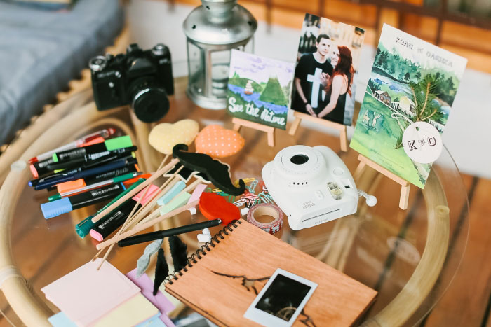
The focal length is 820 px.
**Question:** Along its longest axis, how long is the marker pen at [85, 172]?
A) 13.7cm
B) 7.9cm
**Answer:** A

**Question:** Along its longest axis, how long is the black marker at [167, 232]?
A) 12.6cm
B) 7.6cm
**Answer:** A

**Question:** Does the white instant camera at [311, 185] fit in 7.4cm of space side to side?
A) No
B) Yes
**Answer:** A

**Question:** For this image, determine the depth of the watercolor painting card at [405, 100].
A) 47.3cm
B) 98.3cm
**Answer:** B

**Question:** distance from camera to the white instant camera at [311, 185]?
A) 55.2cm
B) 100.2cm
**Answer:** B

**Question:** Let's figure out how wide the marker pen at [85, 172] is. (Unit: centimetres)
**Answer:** 1.1cm

